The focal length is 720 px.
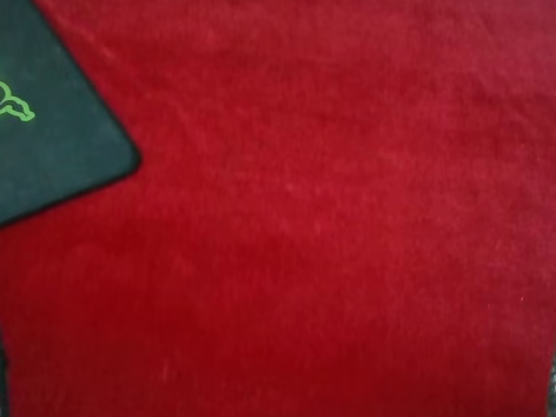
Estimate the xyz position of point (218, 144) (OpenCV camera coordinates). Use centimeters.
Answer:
(-4.0, -4.3, 48.0)

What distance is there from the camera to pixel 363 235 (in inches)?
17.56

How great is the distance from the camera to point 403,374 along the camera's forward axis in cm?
39.4

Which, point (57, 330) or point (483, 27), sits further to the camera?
point (483, 27)

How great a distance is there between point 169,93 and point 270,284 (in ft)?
0.552

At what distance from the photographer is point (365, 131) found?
0.500m

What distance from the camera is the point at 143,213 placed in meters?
0.440

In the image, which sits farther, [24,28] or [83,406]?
[24,28]

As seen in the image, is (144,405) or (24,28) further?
(24,28)

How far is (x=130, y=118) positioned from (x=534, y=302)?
0.282 m

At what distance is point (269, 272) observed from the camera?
42.3 centimetres

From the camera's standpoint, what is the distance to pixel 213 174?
1.520 feet

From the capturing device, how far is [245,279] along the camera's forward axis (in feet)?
1.375

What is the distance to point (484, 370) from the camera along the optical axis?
400 millimetres

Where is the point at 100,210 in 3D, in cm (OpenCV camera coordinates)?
(-10.9, 0.1, 43.8)

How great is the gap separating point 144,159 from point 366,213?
0.486 ft

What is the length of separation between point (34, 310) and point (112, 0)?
274 millimetres

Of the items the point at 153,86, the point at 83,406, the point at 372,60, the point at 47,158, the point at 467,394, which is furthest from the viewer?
the point at 372,60

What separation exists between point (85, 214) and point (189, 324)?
0.098 metres

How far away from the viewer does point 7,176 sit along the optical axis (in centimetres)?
44.3

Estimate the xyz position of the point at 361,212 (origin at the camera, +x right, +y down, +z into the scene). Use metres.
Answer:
(0.053, 0.003, 0.457)

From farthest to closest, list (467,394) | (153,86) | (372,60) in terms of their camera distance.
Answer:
1. (372,60)
2. (153,86)
3. (467,394)

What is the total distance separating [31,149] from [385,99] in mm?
248
